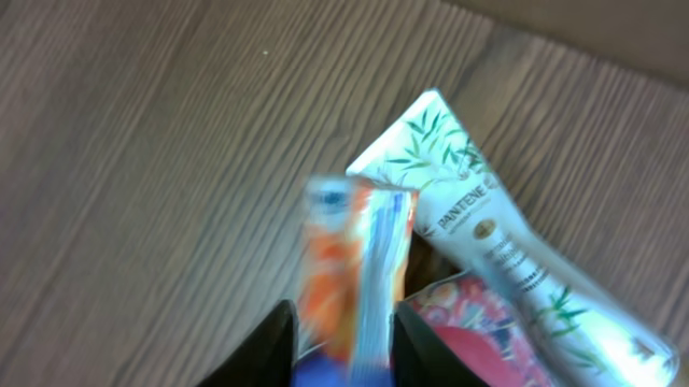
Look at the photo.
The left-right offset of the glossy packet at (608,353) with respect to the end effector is 12.2cm to the right.
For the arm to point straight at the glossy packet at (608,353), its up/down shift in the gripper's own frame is 6.2cm down.
